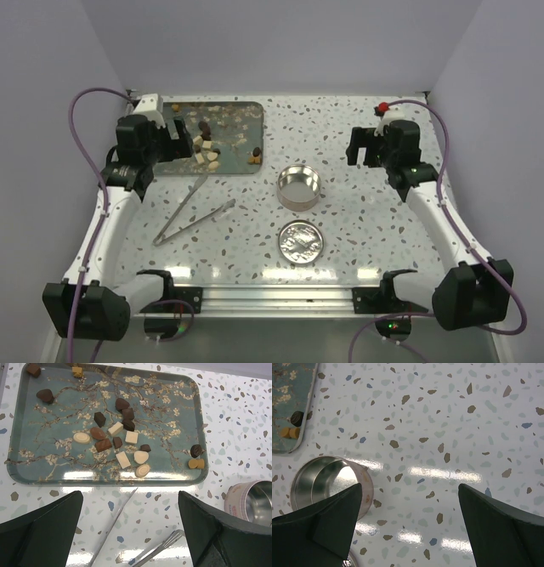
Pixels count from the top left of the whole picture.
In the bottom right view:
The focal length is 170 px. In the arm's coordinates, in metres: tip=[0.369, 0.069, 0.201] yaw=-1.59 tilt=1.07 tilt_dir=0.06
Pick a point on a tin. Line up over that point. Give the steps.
Tin: at (365, 486)
Going straight down, the gripper lands at: (423, 494)
Error right in the image ≈ -0.103 m
Error up in the image ≈ 0.013 m
Image right, in the arm's axes = (cos(yaw), sin(yaw)) = (cos(-1.59), sin(-1.59)) = (-0.019, -1.000)
Image up, in the arm's axes = (-sin(yaw), cos(yaw)) = (1.000, -0.019)
Move = error right · image right + error up · image up = -0.103 · (-0.019, -1.000) + 0.013 · (1.000, -0.019) = (0.015, 0.103) m
Goal = tip + move = (0.369, 0.069) + (0.015, 0.103) = (0.384, 0.172) m
Length of the move = √(0.015² + 0.103²) = 0.104 m
Lined up before the move (within 0.02 m)? 0.104 ≥ 0.02, so no
